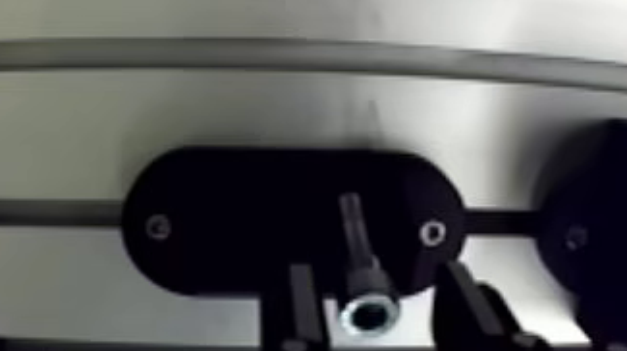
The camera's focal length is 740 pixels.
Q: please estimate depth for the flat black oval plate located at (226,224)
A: 214 mm
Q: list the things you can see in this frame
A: A black rounded plate with two screws, a metal rod with a round socket-like end, dark gripper fingers, another dark part at the right, and a pale surface with grooves.
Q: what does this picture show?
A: A close-up wrist-camera view of a black rounded plate on a pale grooved surface, with dark gripper fingers and a metal socket-like tool in front of it.
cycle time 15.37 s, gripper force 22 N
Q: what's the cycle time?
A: 15.37 s
